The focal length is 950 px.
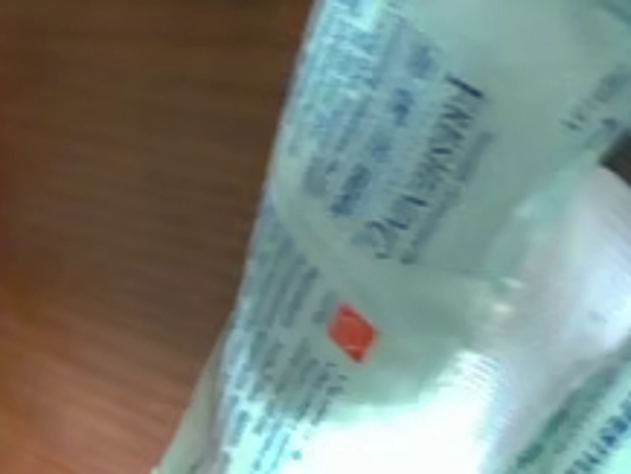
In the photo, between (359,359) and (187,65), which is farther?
(187,65)

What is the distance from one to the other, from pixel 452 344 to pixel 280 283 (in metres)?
0.02

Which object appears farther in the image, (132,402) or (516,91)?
(132,402)

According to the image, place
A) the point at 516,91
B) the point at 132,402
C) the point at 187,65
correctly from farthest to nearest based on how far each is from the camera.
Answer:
1. the point at 132,402
2. the point at 187,65
3. the point at 516,91

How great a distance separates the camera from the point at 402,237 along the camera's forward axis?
84 millimetres

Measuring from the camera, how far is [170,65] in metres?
0.14

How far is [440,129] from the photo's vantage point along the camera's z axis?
3.15 inches

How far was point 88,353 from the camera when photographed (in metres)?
0.18

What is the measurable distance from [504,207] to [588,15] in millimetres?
17

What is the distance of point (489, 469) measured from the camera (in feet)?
0.27

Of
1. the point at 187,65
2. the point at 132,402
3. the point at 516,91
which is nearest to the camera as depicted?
the point at 516,91

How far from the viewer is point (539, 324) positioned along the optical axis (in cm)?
7.4

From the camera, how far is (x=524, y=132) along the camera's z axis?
0.244 ft

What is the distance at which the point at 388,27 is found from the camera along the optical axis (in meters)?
0.08

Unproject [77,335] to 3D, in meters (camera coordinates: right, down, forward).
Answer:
(-0.042, 0.018, 0.179)

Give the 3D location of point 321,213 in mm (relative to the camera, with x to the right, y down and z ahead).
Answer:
(1, -2, 92)

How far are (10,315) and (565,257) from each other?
143 millimetres

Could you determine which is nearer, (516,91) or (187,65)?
(516,91)

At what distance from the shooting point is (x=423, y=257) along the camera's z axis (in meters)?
0.08

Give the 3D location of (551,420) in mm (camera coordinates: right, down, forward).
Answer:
(19, 15, 75)

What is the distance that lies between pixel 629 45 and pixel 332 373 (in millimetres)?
43
